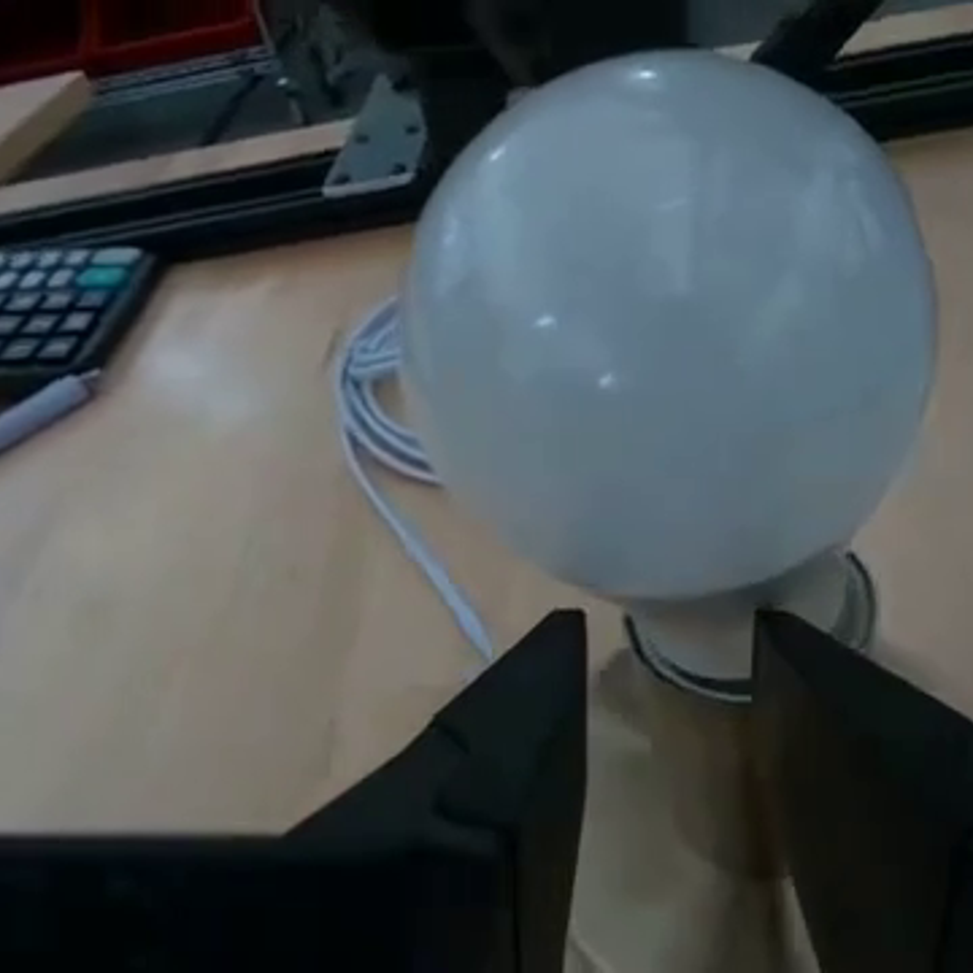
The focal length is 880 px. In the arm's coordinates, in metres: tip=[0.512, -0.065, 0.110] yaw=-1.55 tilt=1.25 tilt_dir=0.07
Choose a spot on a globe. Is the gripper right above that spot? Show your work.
Globe: pixel (658, 322)
Where the gripper would land: (665, 645)
Offset right in the image ≈ 0.004 m
Offset up in the image ≈ -0.004 m
Image right, in the arm's axes = (cos(yaw), sin(yaw)) = (cos(-1.55), sin(-1.55)) = (0.021, -1.000)
Image up, in the arm's axes = (-sin(yaw), cos(yaw)) = (1.000, 0.021)
Move = offset right × image right + offset up × image up = 0.004 × (0.021, -1.000) + (-0.004) × (1.000, 0.021) = (-0.004, -0.004) m
New position = tip + move = (0.512, -0.065) + (-0.004, -0.004) = (0.508, -0.069) m
Distance to move = √((-0.004)² + (-0.004)²) = 0.006 m
Lined up (within 0.02 m)? 0.006 < 0.02, so yes
